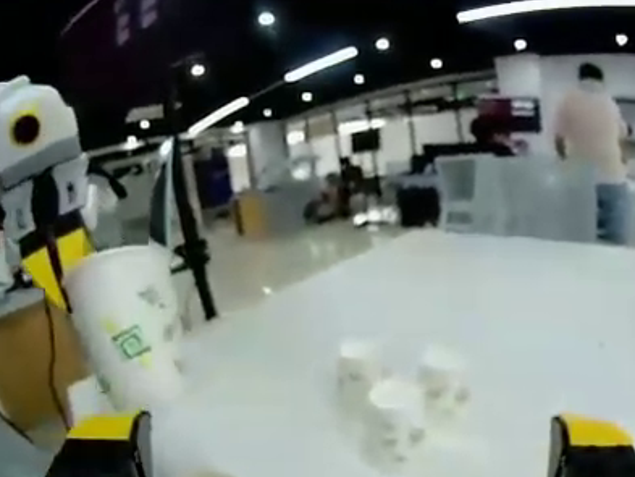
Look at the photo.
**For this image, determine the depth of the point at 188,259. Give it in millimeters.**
The distance from the camera to the point at 188,259 is 790 mm.

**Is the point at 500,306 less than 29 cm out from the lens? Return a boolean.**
false

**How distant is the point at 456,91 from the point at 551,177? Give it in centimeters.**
Going straight from the point at 551,177 to the point at 456,91 covers 518.5 cm.

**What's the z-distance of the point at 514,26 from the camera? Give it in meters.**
The point at 514,26 appears at a camera distance of 3.416 m.

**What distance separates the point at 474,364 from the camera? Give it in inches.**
The camera sees the point at 474,364 at a depth of 16.1 in.

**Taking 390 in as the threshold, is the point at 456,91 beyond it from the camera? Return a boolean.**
false

